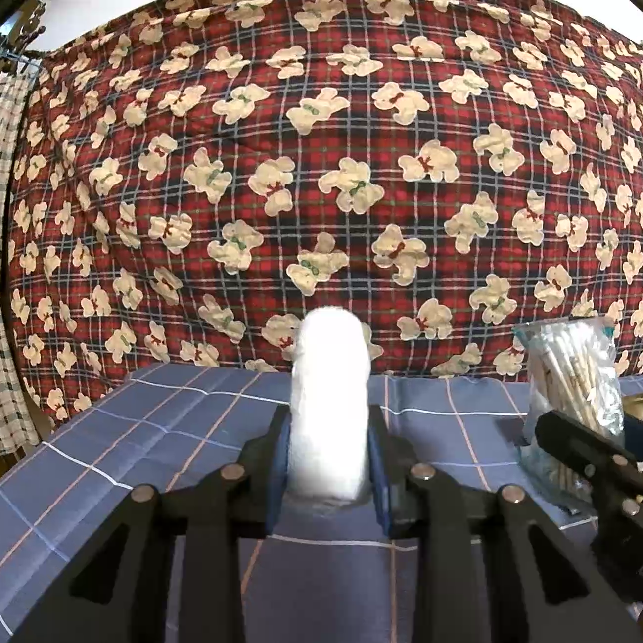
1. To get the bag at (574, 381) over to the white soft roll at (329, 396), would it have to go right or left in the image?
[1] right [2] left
2
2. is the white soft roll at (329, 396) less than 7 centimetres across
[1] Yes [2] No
1
